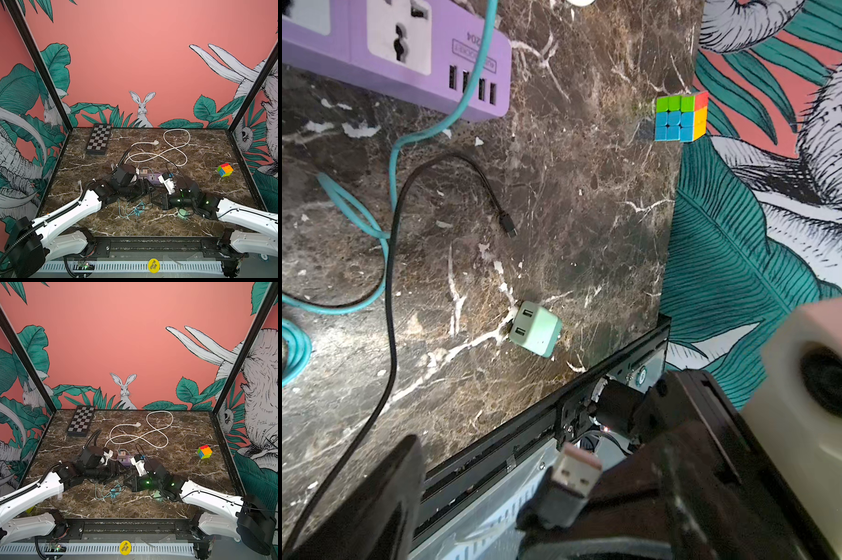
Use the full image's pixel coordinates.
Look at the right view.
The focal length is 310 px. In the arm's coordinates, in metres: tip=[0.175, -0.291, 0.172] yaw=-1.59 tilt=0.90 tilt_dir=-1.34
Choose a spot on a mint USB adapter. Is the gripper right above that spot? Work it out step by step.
Mint USB adapter: at (534, 334)
Going straight down, the gripper lands at: (342, 316)
Offset right in the image ~ 0.146 m
Offset up in the image ~ -0.058 m
Image right, in the arm's axes = (cos(yaw), sin(yaw)) = (cos(-1.59), sin(-1.59)) = (-0.019, -1.000)
Image up, in the arm's axes = (-sin(yaw), cos(yaw)) = (1.000, -0.019)
Move = offset right * image right + offset up * image up = 0.146 * (-0.019, -1.000) + (-0.058) * (1.000, -0.019) = (-0.061, -0.145) m
New position = tip + move = (0.175, -0.291) + (-0.061, -0.145) = (0.114, -0.436) m
Distance to move = sqrt((-0.061)**2 + (-0.145)**2) = 0.157 m
Lined up (within 0.02 m)? 0.157 >= 0.02, so no
